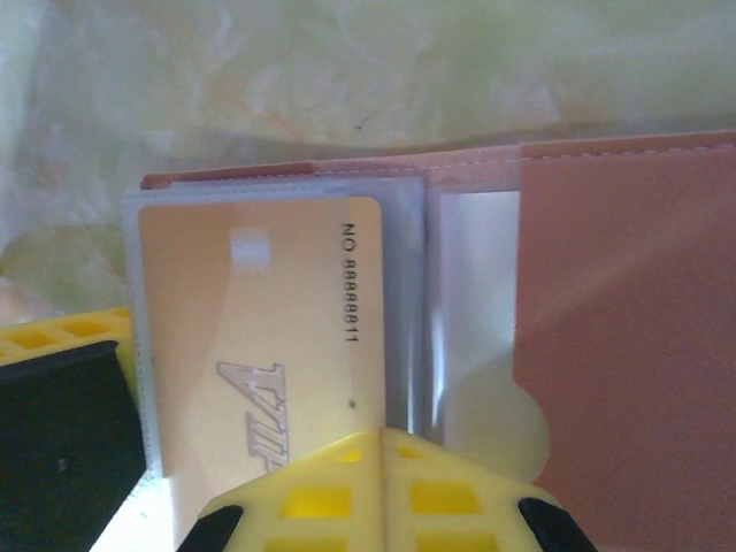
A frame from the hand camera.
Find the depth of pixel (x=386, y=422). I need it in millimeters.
about 96 millimeters

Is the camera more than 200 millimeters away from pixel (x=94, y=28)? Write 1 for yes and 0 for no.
0

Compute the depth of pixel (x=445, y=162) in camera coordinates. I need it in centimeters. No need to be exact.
about 9 centimeters

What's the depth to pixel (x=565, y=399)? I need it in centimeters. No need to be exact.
about 8 centimeters

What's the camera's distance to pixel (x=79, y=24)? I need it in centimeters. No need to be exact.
about 14 centimeters

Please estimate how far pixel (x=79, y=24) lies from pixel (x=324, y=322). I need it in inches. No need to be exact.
about 5 inches

